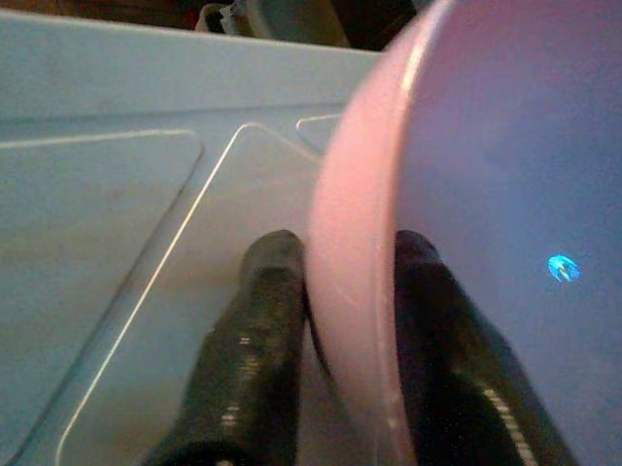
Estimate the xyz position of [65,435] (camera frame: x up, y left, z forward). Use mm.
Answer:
(-40, 47, 75)

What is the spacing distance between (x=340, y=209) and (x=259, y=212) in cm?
5.2

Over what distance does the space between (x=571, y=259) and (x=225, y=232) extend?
12.9 centimetres

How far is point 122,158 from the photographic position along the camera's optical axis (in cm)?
9.4

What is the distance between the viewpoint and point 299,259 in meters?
0.082

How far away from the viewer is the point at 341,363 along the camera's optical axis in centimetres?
6.5

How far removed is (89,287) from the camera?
83 millimetres

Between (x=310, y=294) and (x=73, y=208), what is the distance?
55 mm

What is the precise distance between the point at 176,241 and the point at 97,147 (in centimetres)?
2.8

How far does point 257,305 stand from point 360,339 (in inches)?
0.68

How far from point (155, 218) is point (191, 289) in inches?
0.76

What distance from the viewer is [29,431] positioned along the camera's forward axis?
0.072 meters

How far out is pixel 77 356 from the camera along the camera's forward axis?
0.260 ft

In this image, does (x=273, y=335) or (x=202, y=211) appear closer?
(x=273, y=335)

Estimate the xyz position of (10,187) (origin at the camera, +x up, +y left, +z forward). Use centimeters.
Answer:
(0.8, 6.0, 7.8)

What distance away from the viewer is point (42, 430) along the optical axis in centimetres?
7.3

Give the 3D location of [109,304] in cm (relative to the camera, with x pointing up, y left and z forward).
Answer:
(-1.7, 4.4, 8.5)

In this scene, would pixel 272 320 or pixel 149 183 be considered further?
pixel 149 183

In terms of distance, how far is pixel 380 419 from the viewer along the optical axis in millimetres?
59

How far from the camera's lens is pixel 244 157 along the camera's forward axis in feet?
0.391
